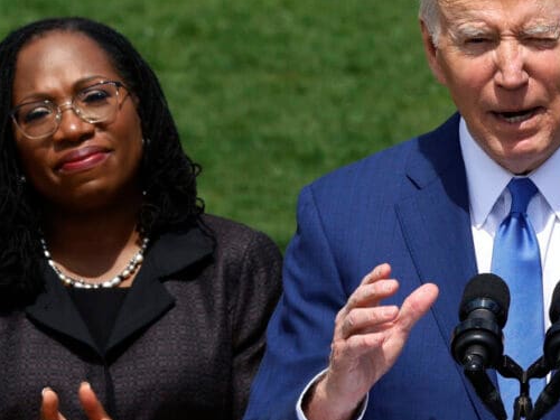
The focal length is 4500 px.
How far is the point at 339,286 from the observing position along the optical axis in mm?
8202

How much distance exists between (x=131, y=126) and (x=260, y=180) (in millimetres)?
11125

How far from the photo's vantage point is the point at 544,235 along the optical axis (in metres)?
8.25

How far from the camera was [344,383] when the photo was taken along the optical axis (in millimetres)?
7401

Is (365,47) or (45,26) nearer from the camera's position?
(45,26)

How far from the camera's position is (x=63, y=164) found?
32.6 ft

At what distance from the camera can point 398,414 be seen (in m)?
7.98

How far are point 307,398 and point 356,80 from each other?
15.7 m

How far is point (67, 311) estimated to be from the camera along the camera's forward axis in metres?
9.95

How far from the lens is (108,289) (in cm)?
1010

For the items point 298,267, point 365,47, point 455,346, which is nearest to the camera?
point 455,346

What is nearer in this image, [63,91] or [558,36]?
[558,36]

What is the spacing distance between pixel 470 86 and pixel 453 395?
547 millimetres

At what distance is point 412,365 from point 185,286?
217 centimetres

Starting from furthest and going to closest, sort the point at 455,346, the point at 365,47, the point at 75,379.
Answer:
the point at 365,47 → the point at 75,379 → the point at 455,346

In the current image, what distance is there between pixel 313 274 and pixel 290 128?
14129 mm

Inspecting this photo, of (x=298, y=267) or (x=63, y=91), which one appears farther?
(x=63, y=91)

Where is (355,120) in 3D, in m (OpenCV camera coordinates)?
(0.37, -0.44, 22.31)

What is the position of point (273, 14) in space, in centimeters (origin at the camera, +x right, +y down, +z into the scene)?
(-3, -109, 2496)

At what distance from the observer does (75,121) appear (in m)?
9.91

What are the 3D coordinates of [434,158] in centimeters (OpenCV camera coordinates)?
(29, -10, 849)

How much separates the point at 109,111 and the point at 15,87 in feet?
0.77

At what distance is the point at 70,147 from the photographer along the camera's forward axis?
9900 mm
